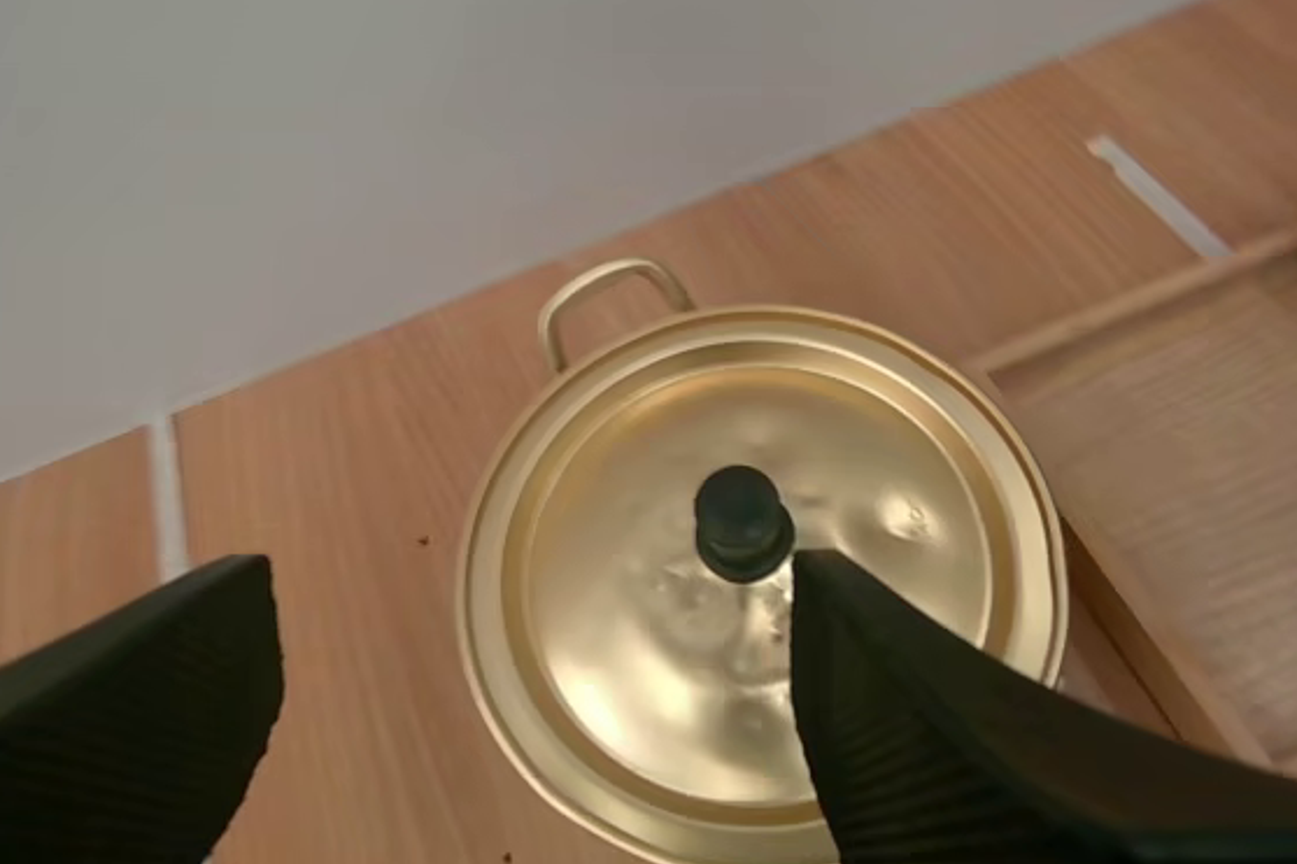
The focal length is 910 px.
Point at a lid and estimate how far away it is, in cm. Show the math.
Location: (890, 487)
Endpoints: (524, 779), (969, 382)
Size in pixels = √((969 - 524)² + (779 - 382)²) = 596 px
Real size ≈ 16.9 cm
Depth = focal length · real size / size in pixels = 910 · 16.9 / 596 = 25.8 cm
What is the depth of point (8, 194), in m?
0.31
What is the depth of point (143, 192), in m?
0.33
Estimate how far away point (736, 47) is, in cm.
37.5
